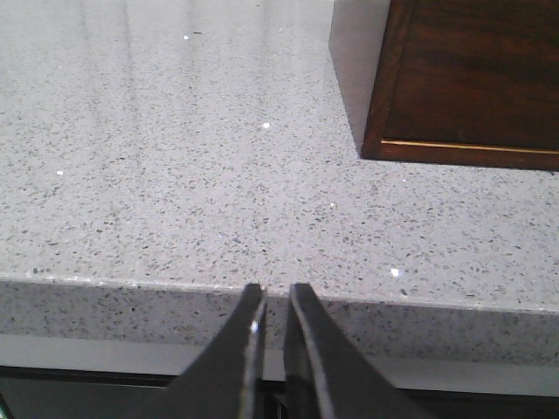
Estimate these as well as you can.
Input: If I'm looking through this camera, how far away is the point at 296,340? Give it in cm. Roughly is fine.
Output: 9 centimetres
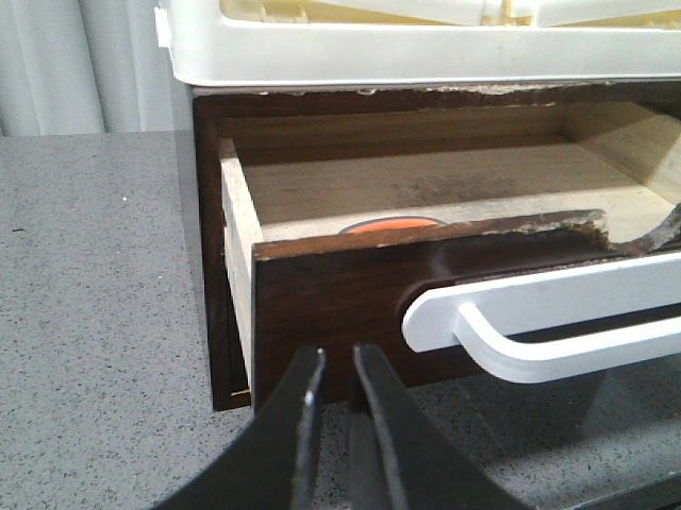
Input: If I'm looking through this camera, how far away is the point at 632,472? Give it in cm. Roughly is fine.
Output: 33 centimetres
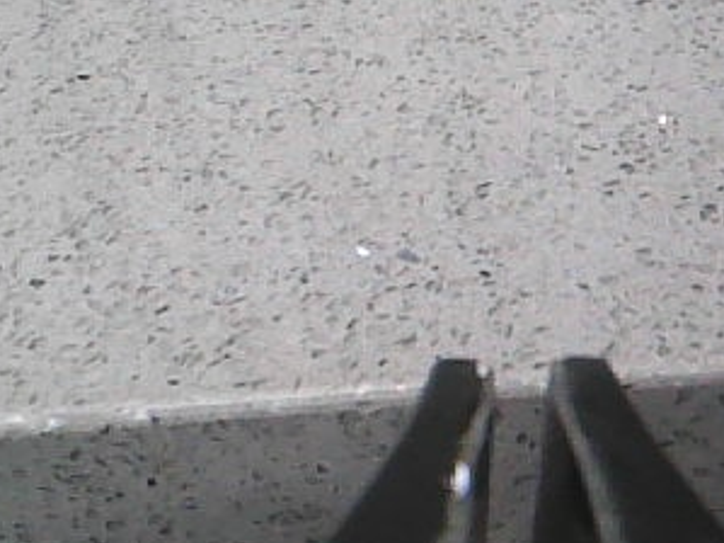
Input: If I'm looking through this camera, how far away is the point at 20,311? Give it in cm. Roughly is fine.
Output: 22 centimetres
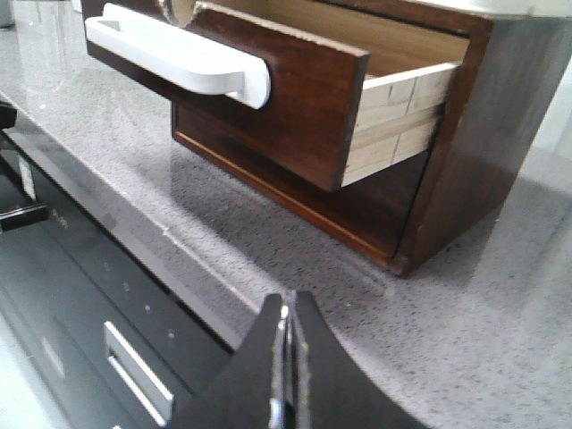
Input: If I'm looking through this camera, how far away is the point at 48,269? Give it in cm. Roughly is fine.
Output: 78 centimetres
